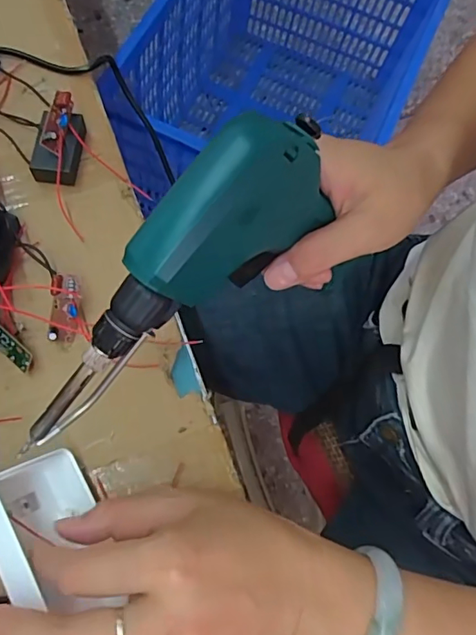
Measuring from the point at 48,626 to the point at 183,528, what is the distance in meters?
0.07

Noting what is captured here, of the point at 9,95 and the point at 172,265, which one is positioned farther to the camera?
the point at 9,95

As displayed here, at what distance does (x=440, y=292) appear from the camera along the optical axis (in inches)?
13.85

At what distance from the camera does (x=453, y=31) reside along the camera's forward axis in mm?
1430

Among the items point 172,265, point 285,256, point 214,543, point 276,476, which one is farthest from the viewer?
point 276,476

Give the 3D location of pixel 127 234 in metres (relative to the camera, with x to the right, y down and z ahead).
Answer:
(-0.078, -0.057, 0.344)

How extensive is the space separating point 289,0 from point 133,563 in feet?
4.39

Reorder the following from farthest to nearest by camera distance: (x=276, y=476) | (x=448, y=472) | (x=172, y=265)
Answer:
(x=276, y=476)
(x=448, y=472)
(x=172, y=265)

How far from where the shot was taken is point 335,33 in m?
1.25

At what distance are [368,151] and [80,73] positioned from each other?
23.1 cm

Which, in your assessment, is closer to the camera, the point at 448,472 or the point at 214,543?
the point at 214,543

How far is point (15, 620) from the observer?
209 millimetres

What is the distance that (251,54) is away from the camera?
4.341 feet

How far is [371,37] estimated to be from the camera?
3.999 feet

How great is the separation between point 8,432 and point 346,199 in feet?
0.77

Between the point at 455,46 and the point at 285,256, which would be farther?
the point at 455,46

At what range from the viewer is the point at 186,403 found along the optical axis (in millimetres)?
315

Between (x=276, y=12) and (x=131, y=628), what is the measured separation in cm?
137.8

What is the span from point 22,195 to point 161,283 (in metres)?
0.20

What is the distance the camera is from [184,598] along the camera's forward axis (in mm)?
204

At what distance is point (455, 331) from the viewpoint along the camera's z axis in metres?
0.34

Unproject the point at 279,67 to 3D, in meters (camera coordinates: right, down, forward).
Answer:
(0.106, -0.663, 1.343)

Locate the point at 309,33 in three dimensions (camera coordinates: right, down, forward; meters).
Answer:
(0.174, -0.711, 1.272)
